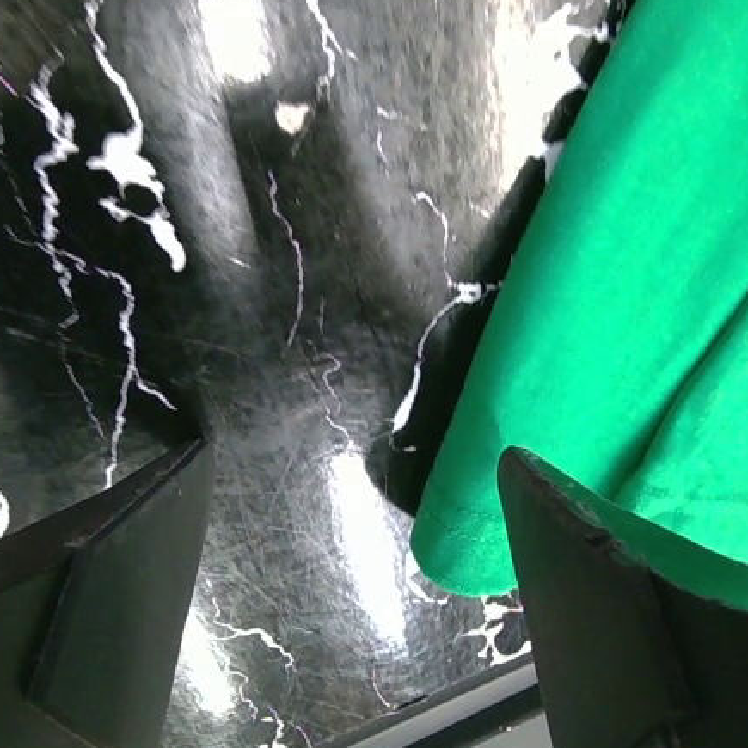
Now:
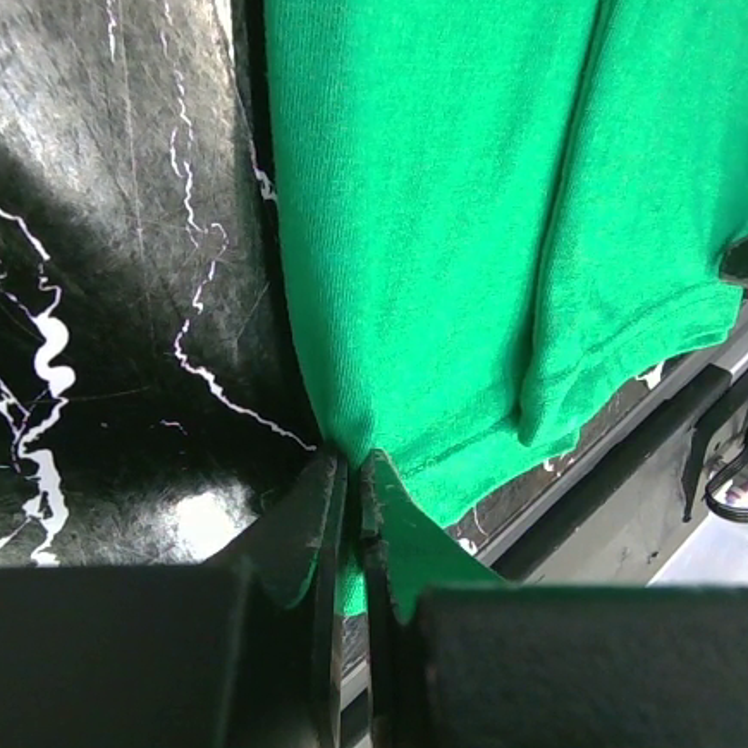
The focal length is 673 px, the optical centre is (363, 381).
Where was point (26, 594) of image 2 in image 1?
on the gripper
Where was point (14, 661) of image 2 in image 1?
on the gripper
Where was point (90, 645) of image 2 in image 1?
on the gripper
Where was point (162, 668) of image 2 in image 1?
on the gripper
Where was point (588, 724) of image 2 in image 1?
on the gripper
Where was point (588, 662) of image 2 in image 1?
on the gripper
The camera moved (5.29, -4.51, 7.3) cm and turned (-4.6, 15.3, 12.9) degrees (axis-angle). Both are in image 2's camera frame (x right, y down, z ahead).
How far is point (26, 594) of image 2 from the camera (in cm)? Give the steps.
Match in image 1: it moves with the camera, so can't triangulate
Depth by eye ≈ 3.4 cm
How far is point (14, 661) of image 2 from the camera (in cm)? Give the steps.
Match in image 1: it moves with the camera, so can't triangulate
Depth by eye ≈ 3.2 cm
